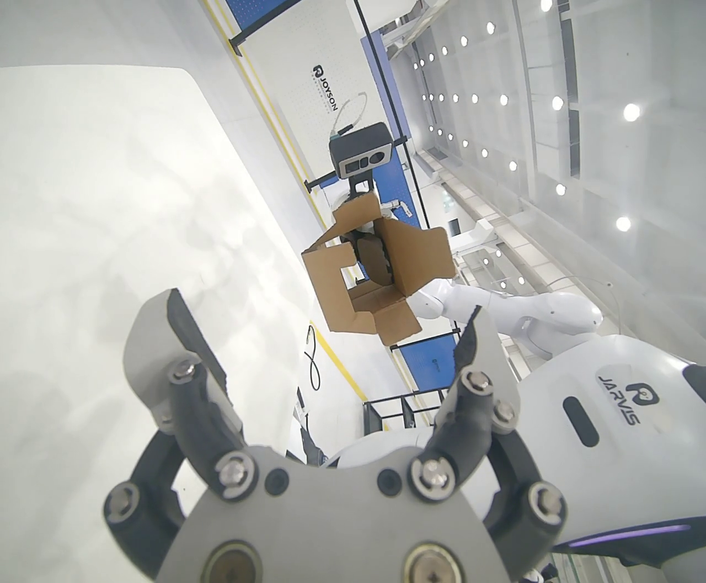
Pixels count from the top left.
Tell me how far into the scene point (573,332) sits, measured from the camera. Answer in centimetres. 47.5 centimetres
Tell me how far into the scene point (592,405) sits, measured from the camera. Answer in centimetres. 32.1 centimetres
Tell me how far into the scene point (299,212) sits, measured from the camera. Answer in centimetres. 267.1 centimetres
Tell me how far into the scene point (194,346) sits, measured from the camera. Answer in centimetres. 8.7 centimetres
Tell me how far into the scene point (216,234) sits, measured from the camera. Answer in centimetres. 45.3 centimetres
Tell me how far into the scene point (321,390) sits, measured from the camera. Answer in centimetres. 193.3 centimetres
